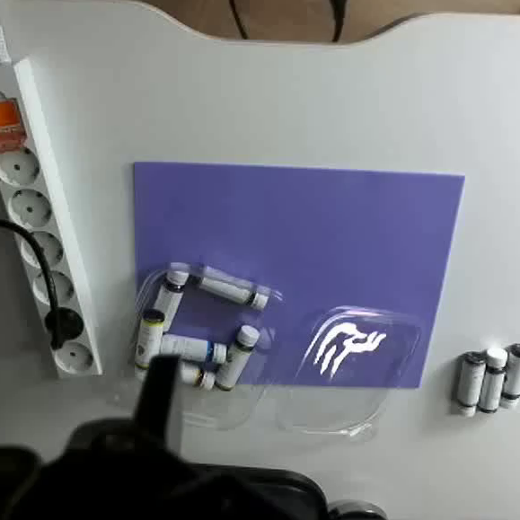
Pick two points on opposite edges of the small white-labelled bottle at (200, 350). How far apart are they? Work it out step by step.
Actual span ~ 7.4 cm
Edges: (160, 344), (227, 355)
Apparent span = sqrt((227 - 160)**2 + (355 - 344)**2) = 68 px
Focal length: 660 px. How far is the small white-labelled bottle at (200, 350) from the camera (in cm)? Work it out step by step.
Distance = focal length * actual span / apparent span = 660 * 7.4 / 68 = 71.8 cm
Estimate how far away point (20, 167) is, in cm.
60.8
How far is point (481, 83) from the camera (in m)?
0.607
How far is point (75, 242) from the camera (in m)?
0.670
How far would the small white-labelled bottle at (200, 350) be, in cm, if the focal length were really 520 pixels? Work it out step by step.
Distance = focal length * actual span / apparent span = 520 * 7.4 / 68 = 56.6 cm
